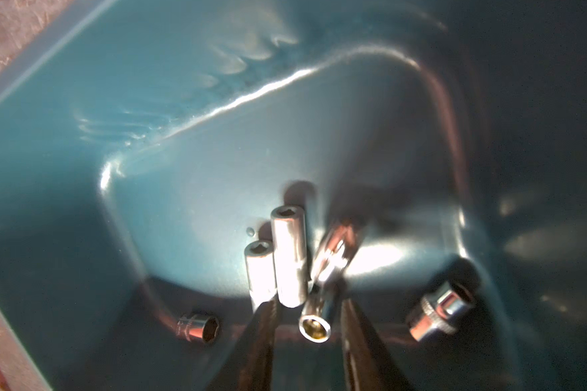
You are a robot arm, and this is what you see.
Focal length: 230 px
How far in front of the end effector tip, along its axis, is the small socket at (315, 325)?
Approx. 0.7 centimetres.
